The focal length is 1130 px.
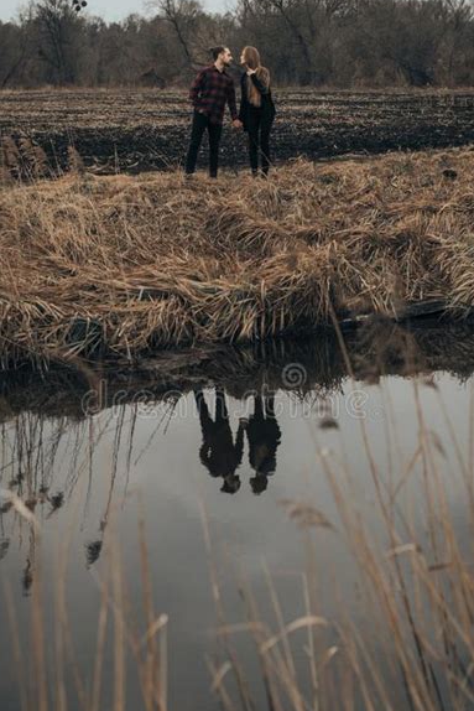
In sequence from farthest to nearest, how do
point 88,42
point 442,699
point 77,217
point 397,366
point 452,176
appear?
point 88,42 → point 452,176 → point 77,217 → point 397,366 → point 442,699

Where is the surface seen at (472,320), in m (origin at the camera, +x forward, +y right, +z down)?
(9.43, 1.95, -0.29)

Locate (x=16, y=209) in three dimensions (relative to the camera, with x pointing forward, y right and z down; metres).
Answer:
(10.42, -2.02, -1.33)

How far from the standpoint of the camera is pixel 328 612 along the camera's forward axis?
4392 mm

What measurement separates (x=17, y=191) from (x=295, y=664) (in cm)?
828

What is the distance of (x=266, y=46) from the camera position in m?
53.5

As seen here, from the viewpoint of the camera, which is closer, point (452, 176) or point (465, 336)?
point (465, 336)

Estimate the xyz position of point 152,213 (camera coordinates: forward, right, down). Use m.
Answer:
(10.99, -0.81, -1.37)

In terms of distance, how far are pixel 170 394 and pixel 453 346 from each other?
2438 millimetres

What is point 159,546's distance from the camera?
5.10 metres

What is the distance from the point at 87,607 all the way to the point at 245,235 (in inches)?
246

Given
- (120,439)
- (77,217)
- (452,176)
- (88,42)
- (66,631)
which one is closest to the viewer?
(66,631)

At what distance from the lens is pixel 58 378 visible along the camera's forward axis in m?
7.97

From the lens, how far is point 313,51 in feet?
165

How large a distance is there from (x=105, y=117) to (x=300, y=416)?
19994 millimetres

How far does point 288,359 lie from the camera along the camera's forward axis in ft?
27.6

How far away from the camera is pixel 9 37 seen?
188 feet

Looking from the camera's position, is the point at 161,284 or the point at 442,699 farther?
the point at 161,284

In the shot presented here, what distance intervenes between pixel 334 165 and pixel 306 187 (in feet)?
9.40

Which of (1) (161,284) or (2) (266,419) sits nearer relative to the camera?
(2) (266,419)

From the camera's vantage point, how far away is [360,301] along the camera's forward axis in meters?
9.09

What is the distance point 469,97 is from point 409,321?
1060 inches

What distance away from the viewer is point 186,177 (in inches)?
522
